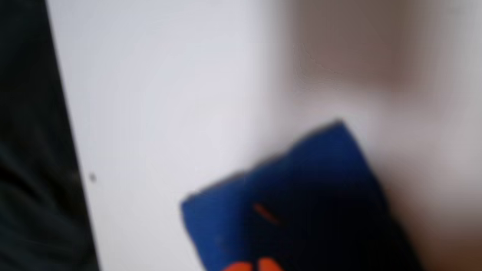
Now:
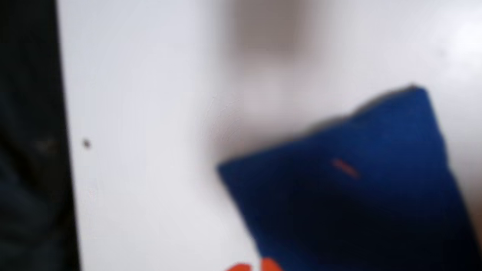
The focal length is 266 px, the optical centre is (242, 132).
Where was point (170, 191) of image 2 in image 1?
[161, 227]
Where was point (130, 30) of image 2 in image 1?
[107, 73]
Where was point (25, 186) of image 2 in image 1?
[64, 212]
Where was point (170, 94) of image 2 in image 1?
[146, 132]
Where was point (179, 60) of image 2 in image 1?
[148, 99]
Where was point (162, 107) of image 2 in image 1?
[141, 145]
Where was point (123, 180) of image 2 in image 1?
[124, 213]
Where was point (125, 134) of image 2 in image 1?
[118, 170]
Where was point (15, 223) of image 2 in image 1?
[58, 245]
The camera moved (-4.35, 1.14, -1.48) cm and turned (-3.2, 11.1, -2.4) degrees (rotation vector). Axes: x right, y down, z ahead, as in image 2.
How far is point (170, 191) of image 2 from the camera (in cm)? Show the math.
Match in image 1: (161, 227)
Lens distortion: small
Corrected for the turn = (161, 227) rotated by (3.2, -11.1, 2.4) degrees = (99, 213)
Shift in x = 99 - 170 = -71 px
Pixels from centre = 99 - 242 = -143 px
Depth = (focal length × move right - pixels from centre × move ahead) / shift = (266 × (-4.35) - (-143) × (-1.48)) / (-71) = (-1157.1 - 211.64) / (-71) = -1368.74 / (-71) = 19.3 cm
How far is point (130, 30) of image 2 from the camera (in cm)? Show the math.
Match in image 1: (107, 73)
Lens distortion: small
Corrected for the turn = (107, 73) rotated by (3.2, -11.1, 2.4) degrees = (35, 41)
Shift in x = 35 - 130 = -95 px
Pixels from centre = 35 - 242 = -207 px
Depth = (focal length × move right - pixels from centre × move ahead) / shift = (266 × (-4.35) - (-207) × (-1.48)) / (-95) = (-1157.1 - 306.36) / (-95) = -1463.46 / (-95) = 15.4 cm
